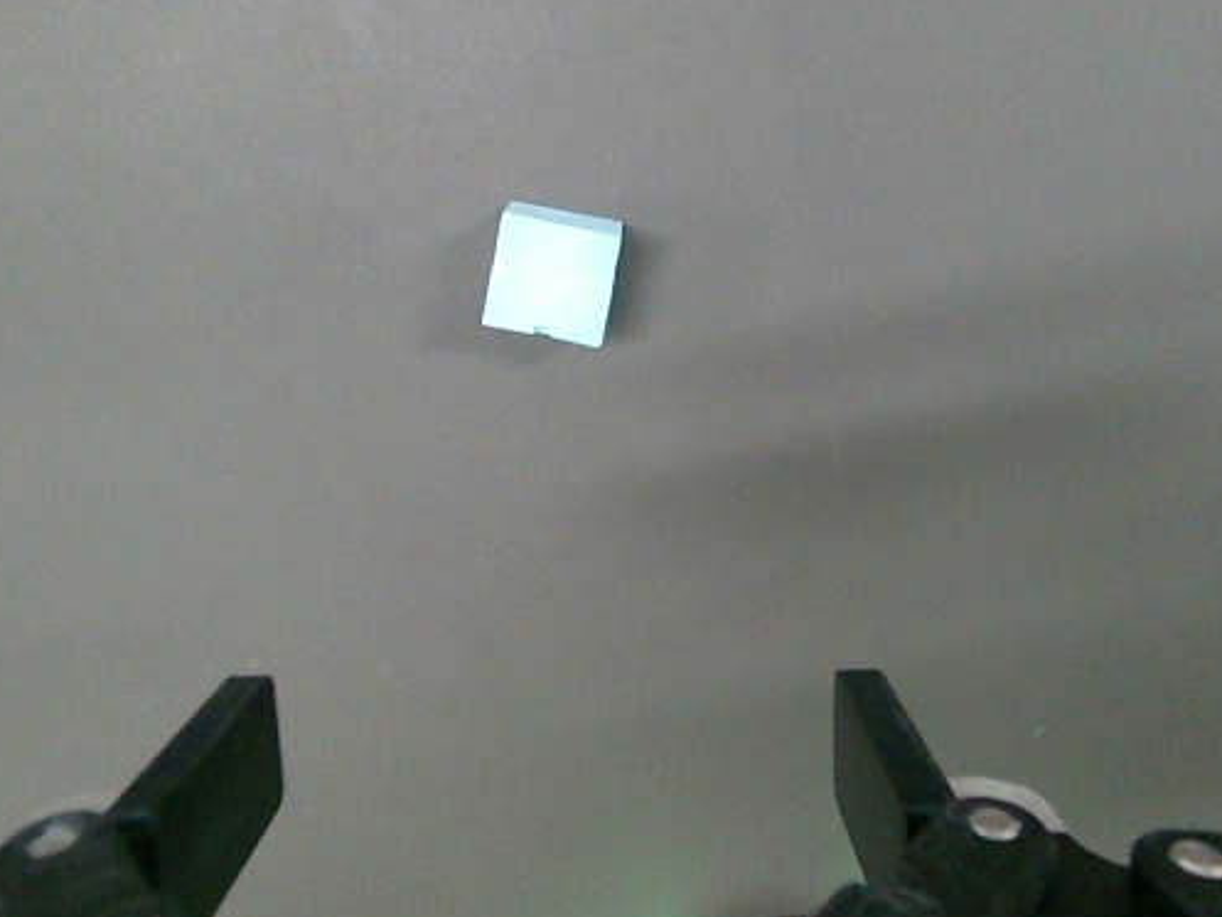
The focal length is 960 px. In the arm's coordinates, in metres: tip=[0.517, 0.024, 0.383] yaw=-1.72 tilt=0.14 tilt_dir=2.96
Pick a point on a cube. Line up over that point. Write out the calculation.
Cube: at (554, 264)
Spot straight below the gripper: (604, 331)
Offset right in the picture: about -0.023 m
Offset up in the picture: about 0.044 m
Picture right, in the arm's axes = (cos(yaw), sin(yaw)) = (cos(-1.72), sin(-1.72)) = (-0.149, -0.989)
Picture up, in the arm's axes = (-sin(yaw), cos(yaw)) = (0.989, -0.149)
Move = offset right * picture right + offset up * picture up = -0.023 * (-0.149, -0.989) + 0.044 * (0.989, -0.149) = (0.047, 0.016) m
New position = tip + move = (0.517, 0.024) + (0.047, 0.016) = (0.564, 0.040) m
Distance to move = sqrt(0.047^2 + 0.016^2) = 0.050 m
Lined up before the move (within 0.02 m)? 0.050 >= 0.02, so no
